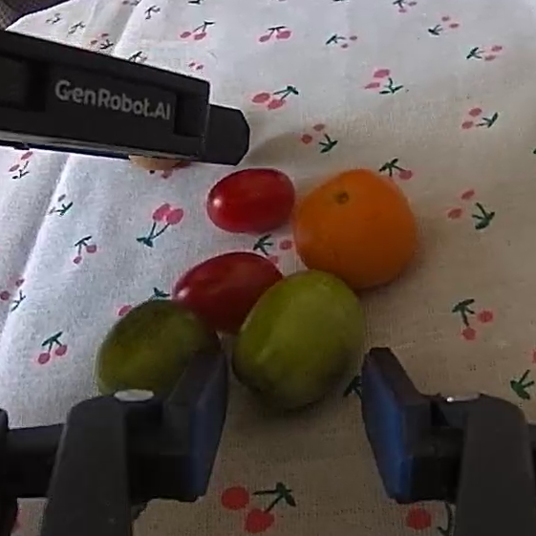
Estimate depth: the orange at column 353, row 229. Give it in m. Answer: 0.179
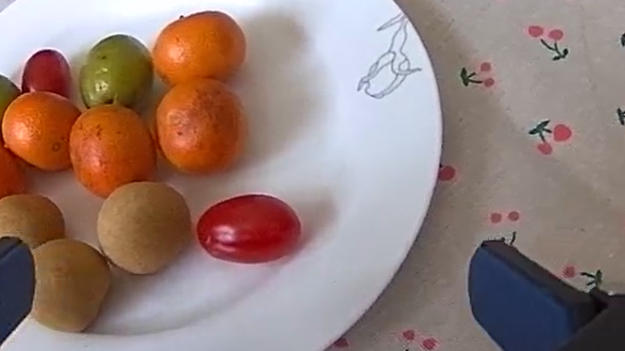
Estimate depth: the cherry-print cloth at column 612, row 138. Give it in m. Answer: 0.217
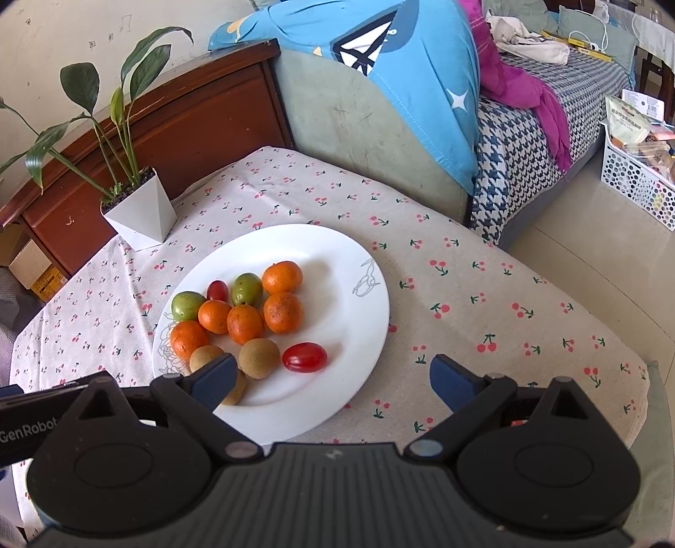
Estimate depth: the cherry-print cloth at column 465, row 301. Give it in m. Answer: 0.226
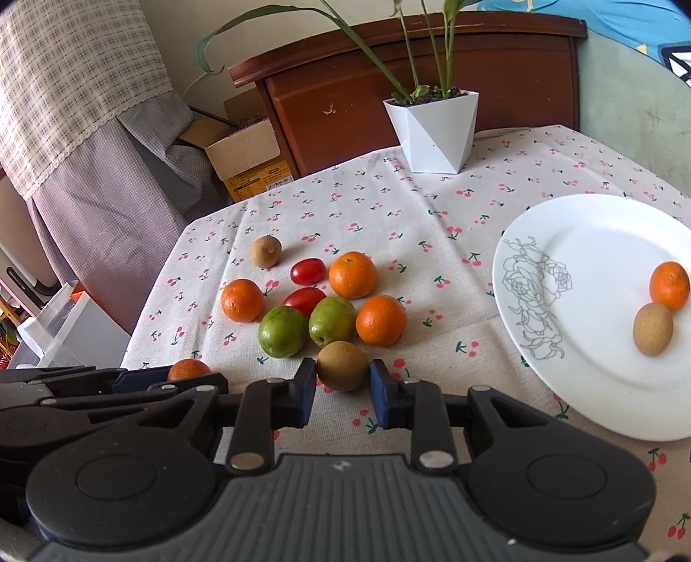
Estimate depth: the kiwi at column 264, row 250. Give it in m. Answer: 0.262
